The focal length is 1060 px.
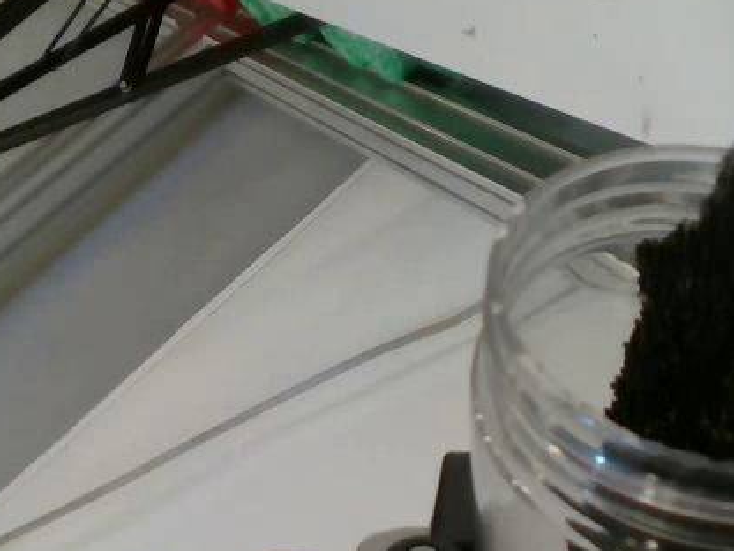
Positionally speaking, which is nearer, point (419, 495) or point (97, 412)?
point (419, 495)

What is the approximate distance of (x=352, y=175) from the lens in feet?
3.30

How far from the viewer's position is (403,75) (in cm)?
91.1

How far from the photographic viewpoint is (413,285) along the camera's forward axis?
0.87 metres

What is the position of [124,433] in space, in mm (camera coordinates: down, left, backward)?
(133, 202, -905)

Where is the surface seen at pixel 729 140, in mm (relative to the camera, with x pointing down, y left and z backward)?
(-62, -165, -482)

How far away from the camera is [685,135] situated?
50.7 cm

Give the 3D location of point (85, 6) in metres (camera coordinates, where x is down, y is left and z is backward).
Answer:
(-0.340, 0.354, -1.399)

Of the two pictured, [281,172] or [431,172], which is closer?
[431,172]

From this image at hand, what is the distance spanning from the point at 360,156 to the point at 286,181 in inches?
3.20

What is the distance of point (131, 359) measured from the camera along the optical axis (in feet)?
3.18

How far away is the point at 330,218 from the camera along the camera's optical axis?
980 millimetres

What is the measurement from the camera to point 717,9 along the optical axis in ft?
1.38

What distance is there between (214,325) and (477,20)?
45.0 centimetres

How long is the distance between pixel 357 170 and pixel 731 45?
0.60 meters

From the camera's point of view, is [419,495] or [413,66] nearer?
[419,495]

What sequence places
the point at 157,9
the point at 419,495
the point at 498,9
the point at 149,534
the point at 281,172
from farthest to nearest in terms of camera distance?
the point at 281,172
the point at 157,9
the point at 149,534
the point at 419,495
the point at 498,9

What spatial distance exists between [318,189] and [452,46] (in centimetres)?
39.4

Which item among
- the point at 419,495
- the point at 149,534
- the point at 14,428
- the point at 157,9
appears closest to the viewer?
the point at 419,495

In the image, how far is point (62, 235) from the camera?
1.15 metres

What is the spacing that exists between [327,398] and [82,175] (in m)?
0.47

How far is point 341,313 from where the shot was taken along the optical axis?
2.917ft

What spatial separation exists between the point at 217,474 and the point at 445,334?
20.6cm
